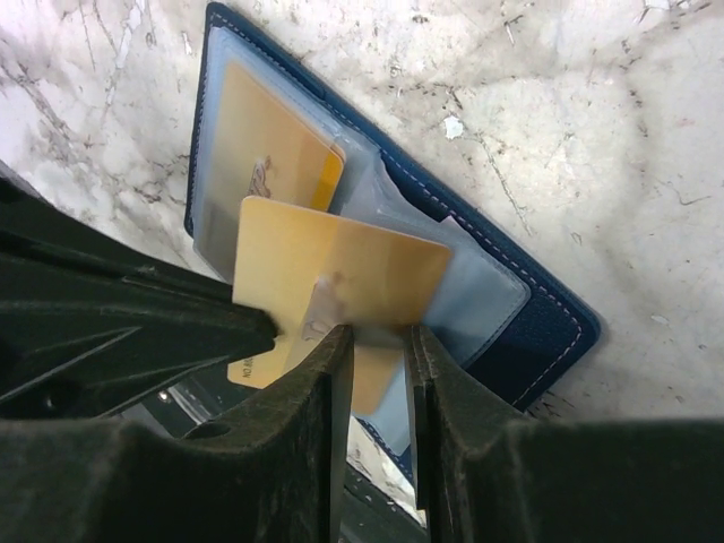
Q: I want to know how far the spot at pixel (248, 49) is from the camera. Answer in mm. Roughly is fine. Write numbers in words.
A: One hundred sixty-three millimetres
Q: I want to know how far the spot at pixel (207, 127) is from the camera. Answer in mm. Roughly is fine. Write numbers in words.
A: One hundred eighty-nine millimetres
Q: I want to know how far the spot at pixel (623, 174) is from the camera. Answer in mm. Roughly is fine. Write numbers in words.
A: Ninety-seven millimetres
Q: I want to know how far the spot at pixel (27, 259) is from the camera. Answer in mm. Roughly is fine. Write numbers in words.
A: One hundred thirty-three millimetres
